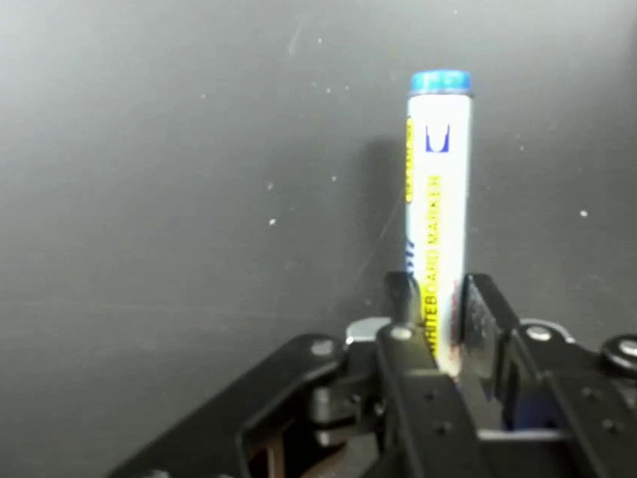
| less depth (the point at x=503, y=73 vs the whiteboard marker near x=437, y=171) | The whiteboard marker near x=437, y=171 |
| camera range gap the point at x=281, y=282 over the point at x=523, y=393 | 96 millimeters |
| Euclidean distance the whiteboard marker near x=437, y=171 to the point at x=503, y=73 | 74 millimeters |
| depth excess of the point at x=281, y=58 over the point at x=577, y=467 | 119 millimeters |
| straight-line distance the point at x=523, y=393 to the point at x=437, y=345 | 50 millimeters |
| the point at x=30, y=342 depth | 216 millimeters |
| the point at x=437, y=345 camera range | 169 millimeters |
